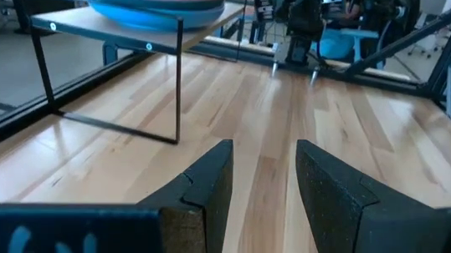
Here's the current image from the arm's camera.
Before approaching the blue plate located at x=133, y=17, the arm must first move 14.1 cm left and 4.4 cm up.
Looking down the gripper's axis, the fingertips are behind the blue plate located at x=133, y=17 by 23.8 cm.
